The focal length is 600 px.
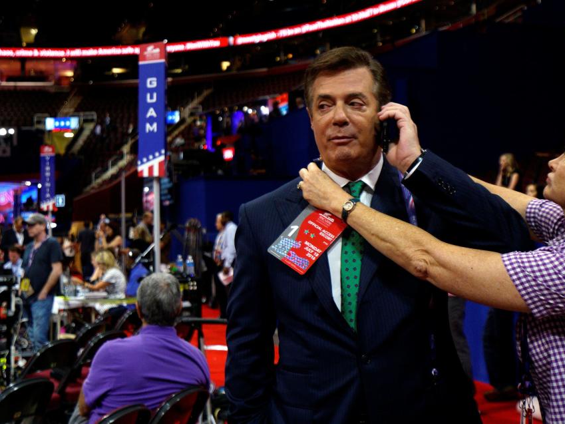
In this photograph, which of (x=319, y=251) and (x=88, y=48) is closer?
(x=319, y=251)

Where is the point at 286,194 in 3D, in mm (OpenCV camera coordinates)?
(10, -43, 1461)

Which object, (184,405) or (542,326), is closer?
(542,326)

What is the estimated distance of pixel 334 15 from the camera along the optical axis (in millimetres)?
19117

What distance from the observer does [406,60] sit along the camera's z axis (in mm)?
9473

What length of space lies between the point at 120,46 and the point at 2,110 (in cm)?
532

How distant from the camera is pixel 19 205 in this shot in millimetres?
22889

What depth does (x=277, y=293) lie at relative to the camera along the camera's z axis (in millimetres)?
1363

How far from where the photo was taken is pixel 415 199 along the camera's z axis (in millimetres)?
1374

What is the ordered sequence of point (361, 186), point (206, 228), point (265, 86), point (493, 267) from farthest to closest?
point (265, 86), point (206, 228), point (361, 186), point (493, 267)

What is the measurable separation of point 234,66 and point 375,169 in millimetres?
22523

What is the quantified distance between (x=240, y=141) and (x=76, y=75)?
44.6ft

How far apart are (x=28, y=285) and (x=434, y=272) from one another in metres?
6.44

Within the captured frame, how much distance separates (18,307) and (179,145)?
1072cm

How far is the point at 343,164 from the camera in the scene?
1.40 meters

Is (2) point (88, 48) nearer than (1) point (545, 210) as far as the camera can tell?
No

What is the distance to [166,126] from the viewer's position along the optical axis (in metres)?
4.78

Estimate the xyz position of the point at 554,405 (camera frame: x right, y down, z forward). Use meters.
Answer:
(0.54, 0.38, 1.16)

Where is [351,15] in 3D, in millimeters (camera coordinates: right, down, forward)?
(2096, -5938, 18159)

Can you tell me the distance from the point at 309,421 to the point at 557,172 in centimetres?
74

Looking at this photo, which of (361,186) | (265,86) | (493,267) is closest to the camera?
(493,267)

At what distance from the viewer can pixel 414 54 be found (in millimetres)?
9201

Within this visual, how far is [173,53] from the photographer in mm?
23897
